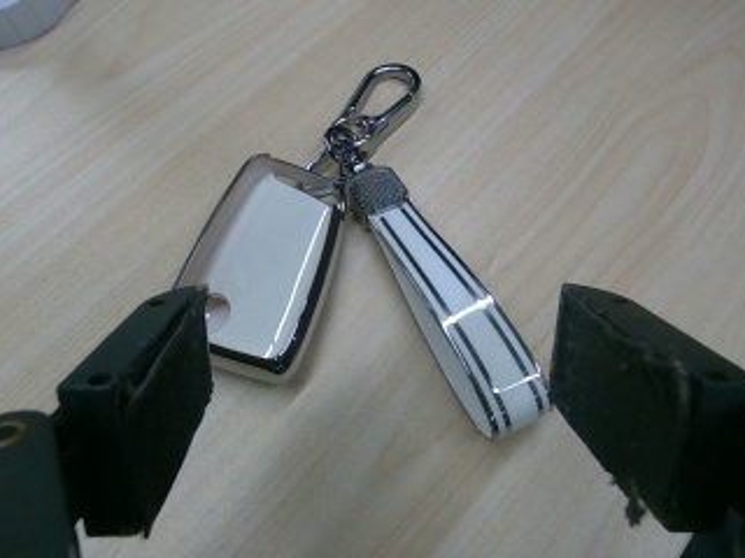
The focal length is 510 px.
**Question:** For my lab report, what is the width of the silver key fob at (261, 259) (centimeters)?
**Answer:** 4.2 centimeters

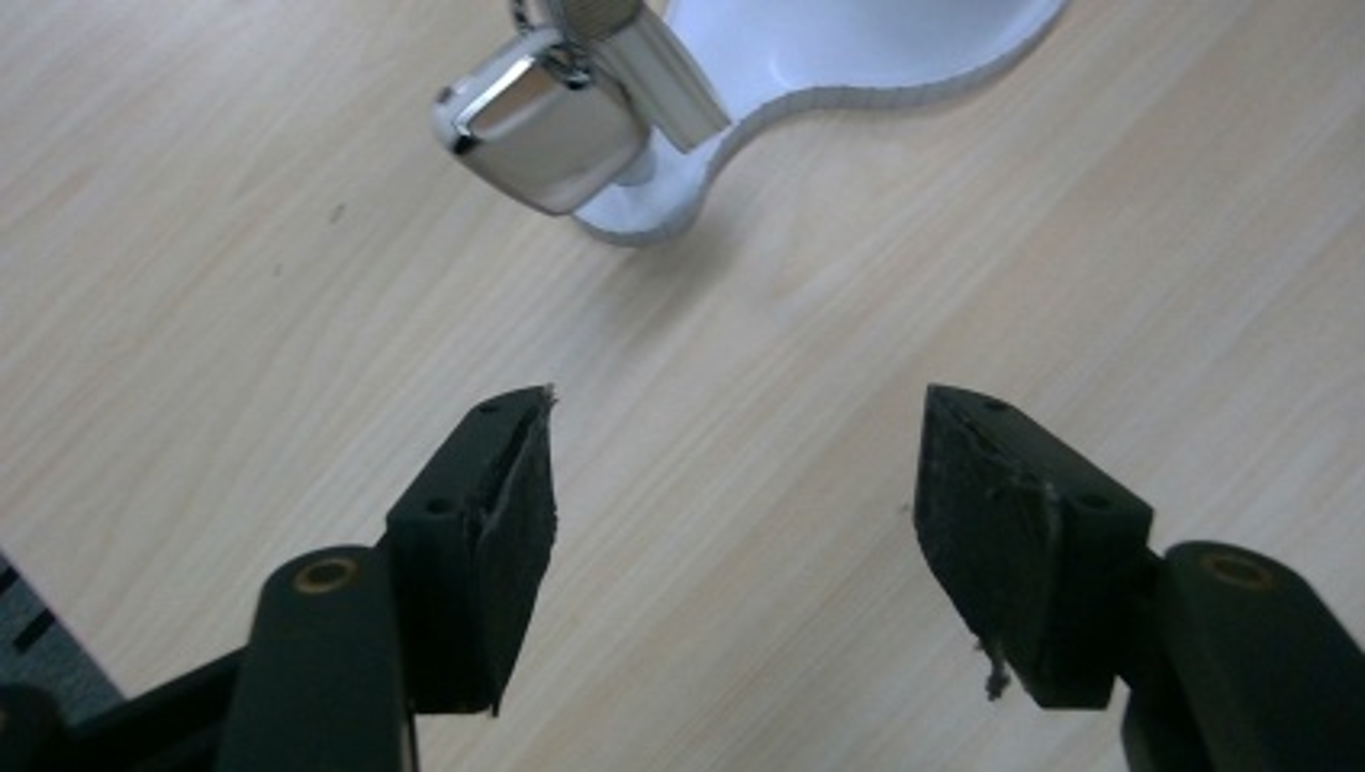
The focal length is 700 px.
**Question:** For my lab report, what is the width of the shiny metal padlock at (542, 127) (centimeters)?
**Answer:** 4.3 centimeters

